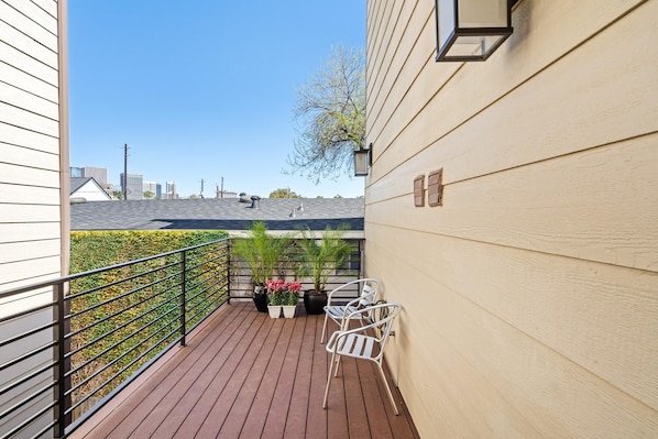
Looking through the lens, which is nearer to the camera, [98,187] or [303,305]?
[303,305]

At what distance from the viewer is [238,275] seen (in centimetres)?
507

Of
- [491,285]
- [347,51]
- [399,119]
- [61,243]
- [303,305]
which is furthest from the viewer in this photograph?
[347,51]

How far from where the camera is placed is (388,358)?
2.87 m

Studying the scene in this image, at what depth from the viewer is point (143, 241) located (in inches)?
278

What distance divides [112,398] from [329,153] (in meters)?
7.14

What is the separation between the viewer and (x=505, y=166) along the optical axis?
1014 mm

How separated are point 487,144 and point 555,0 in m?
0.42

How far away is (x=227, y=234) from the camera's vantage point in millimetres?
6461

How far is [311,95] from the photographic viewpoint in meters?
8.67

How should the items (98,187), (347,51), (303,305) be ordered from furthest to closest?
(98,187), (347,51), (303,305)

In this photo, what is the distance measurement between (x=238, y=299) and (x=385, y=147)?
3517mm

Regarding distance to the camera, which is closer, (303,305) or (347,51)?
(303,305)

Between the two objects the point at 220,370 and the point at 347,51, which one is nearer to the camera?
the point at 220,370

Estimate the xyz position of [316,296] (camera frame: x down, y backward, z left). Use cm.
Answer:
(99, -449, 16)

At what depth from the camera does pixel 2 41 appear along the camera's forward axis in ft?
8.15

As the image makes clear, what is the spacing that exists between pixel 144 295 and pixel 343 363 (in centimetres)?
577

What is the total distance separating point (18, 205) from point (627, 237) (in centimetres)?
350

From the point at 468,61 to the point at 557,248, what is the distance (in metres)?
0.65

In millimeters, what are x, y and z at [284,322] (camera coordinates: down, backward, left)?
(1239, -4182, 531)

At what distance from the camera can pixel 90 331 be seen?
23.1 feet

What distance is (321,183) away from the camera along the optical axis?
9.06 meters

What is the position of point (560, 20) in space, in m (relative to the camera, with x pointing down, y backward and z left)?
(-0.44, -0.77, -0.52)
